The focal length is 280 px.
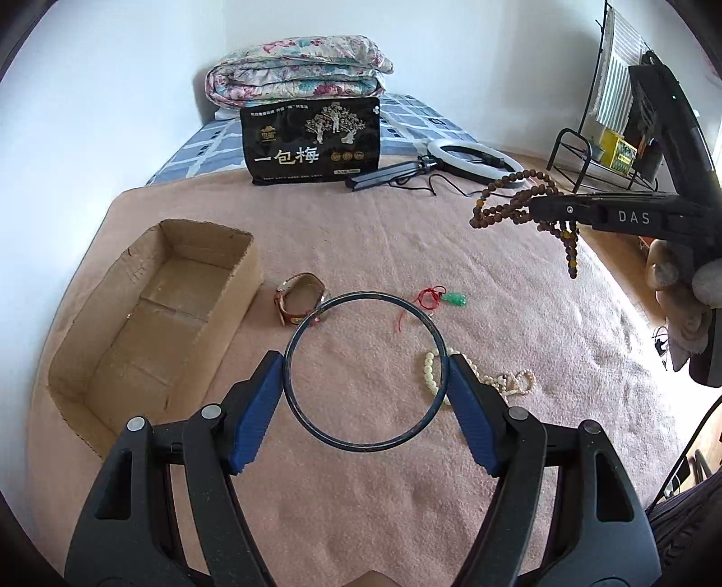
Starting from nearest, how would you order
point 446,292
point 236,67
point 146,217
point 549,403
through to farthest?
point 549,403 → point 446,292 → point 146,217 → point 236,67

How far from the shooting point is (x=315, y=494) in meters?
0.17

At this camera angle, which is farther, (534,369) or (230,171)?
(230,171)

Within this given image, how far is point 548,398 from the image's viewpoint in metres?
0.23

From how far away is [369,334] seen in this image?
0.27m

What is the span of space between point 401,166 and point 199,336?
1.447 feet

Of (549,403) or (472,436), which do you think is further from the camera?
(549,403)

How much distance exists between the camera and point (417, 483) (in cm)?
17.7

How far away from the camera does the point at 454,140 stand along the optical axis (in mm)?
664

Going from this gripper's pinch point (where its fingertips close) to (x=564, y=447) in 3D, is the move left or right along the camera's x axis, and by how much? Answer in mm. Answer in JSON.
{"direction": "right", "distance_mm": 61}

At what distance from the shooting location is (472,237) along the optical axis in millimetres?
388

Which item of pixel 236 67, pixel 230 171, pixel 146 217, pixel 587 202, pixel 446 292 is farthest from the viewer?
pixel 236 67

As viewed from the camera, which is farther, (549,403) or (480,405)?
(549,403)

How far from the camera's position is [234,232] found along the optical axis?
0.27 m

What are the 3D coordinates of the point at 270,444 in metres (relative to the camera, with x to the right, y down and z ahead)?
(-0.076, 0.132, 0.193)

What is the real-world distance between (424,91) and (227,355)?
67.50 inches

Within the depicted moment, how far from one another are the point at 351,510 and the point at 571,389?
254 mm

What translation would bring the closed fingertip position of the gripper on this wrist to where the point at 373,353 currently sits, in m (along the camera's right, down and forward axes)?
(0.011, 0.030, 0.126)

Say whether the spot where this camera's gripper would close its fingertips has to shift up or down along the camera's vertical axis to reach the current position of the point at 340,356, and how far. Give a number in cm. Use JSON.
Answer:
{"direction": "down", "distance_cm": 3.3}

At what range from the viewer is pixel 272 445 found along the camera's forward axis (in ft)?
0.63

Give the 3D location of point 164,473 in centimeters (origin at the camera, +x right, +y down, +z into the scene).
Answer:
(-6.1, 5.8, 5.4)

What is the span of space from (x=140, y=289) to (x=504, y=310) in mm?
450

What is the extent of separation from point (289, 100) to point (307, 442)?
3.732ft

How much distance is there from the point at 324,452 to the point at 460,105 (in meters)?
1.88

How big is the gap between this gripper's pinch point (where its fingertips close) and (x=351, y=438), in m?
0.12

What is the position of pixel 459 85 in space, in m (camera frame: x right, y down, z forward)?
(0.595, -1.221, 1.314)

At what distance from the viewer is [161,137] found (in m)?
0.58
